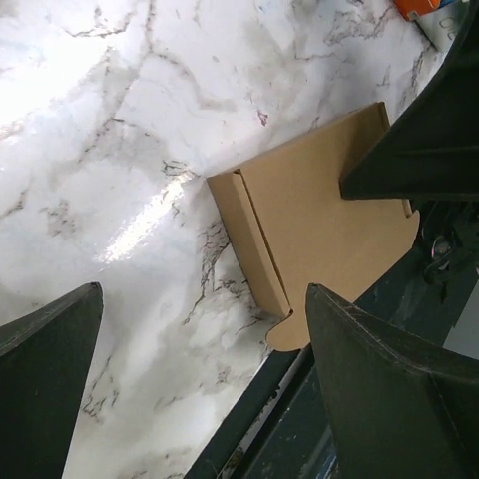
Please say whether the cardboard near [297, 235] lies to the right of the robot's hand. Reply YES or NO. YES
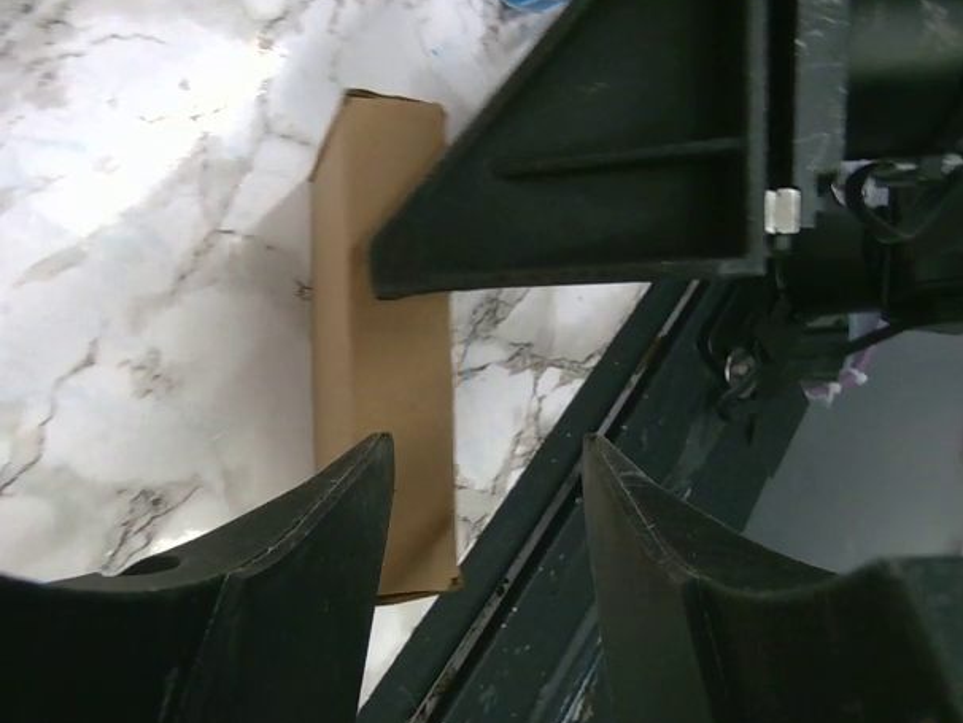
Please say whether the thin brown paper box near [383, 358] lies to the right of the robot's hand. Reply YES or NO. NO
